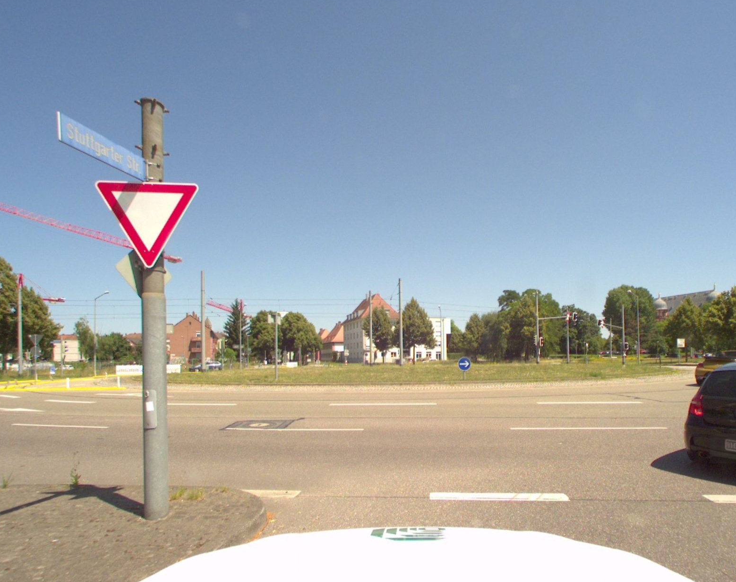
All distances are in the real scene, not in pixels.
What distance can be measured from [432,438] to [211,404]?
850 centimetres

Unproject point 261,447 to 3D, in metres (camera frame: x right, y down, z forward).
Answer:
(-1.73, 2.56, 7.41)

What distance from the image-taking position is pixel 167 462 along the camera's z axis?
6538mm

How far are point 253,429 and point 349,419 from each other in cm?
213

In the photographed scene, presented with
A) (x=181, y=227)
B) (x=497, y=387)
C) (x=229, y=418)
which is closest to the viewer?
(x=181, y=227)

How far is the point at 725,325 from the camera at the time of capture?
5171 cm

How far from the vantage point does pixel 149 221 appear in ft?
14.2

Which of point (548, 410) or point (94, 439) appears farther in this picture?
point (548, 410)

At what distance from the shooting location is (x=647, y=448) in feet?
21.1

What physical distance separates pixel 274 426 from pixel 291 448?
2.41 metres

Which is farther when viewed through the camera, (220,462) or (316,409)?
(316,409)

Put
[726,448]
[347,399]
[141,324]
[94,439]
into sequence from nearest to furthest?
[726,448], [94,439], [347,399], [141,324]

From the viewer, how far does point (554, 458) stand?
6032mm

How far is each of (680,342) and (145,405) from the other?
63758mm

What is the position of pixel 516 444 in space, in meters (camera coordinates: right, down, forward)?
(2.45, 2.47, 7.09)

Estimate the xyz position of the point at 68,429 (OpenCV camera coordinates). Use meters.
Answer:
(-6.40, 2.99, 10.07)

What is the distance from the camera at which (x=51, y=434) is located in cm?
960

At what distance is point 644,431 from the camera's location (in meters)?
7.87

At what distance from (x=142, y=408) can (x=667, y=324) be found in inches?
2985

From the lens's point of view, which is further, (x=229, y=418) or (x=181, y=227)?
(x=229, y=418)

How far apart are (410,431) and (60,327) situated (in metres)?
70.7

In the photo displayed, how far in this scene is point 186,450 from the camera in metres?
7.43

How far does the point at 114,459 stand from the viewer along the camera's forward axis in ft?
22.9
